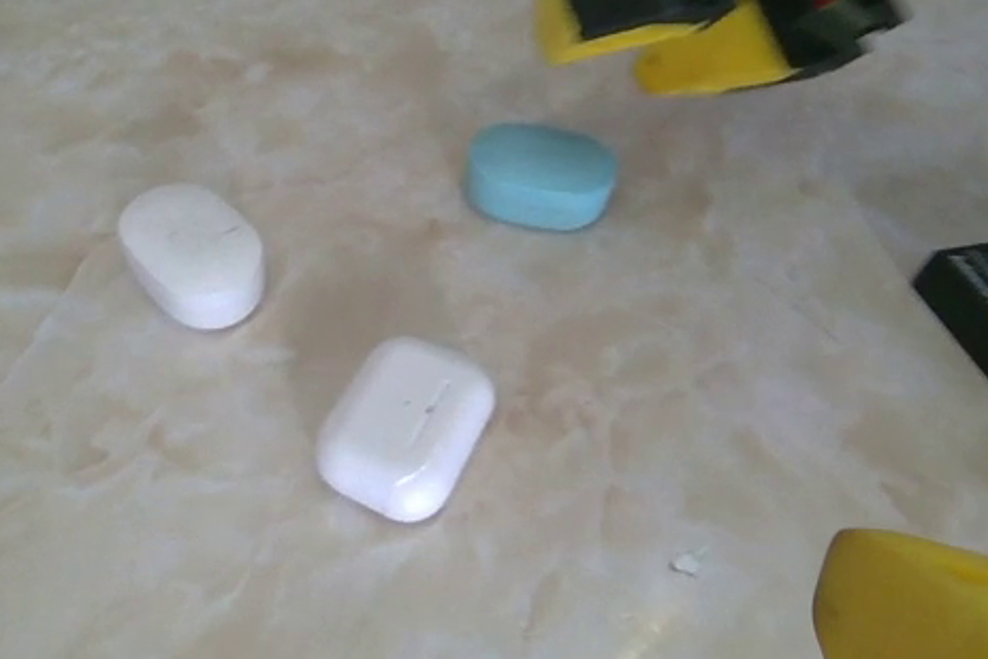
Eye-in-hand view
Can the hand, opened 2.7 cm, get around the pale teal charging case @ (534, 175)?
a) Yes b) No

b

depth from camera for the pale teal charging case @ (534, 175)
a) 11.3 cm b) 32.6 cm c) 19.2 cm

b

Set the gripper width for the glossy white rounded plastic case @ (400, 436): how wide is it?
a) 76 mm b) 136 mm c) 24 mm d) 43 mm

d

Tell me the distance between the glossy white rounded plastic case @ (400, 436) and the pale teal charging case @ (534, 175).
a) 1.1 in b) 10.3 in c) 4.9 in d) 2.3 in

c

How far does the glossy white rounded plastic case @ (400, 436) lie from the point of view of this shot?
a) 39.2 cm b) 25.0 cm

b

